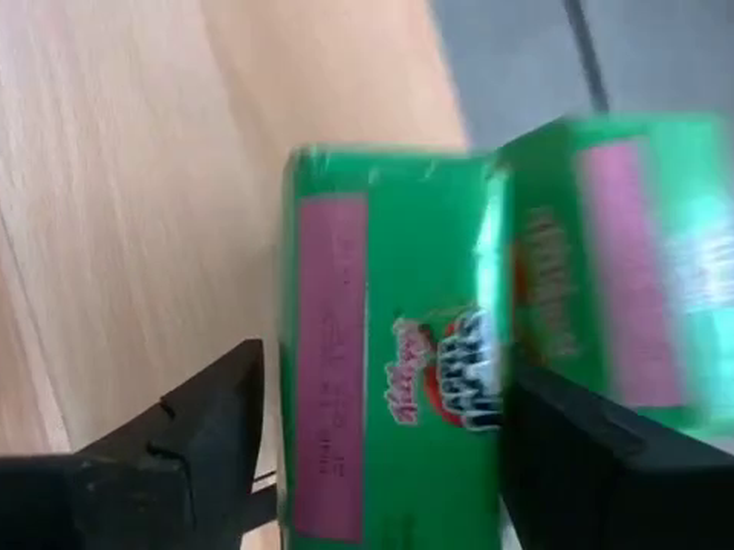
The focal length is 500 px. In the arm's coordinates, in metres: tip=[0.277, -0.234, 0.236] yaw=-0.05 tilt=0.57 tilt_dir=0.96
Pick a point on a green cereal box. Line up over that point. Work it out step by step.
Green cereal box: at (396, 260)
Where the gripper would land: (377, 358)
Offset right in the image ≈ -0.010 m (measured parallel to the ground, though from here the point appears right of the landing spot)
Offset up in the image ≈ 0.018 m
Image right, in the arm's axes = (cos(yaw), sin(yaw)) = (cos(-0.05), sin(-0.05)) = (0.999, -0.050)
Image up, in the arm's axes = (-sin(yaw), cos(yaw)) = (0.050, 0.999)
Move = offset right · image right + offset up · image up = -0.010 · (0.999, -0.050) + 0.018 · (0.050, 0.999) = (-0.009, 0.018) m
Target = tip + move = (0.277, -0.234) + (-0.009, 0.018) = (0.268, -0.216) m
Distance to move = √((-0.009)² + 0.018²) = 0.02012 m
Already lined up (within 0.02 m)? 0.02012 ≥ 0.02, so no
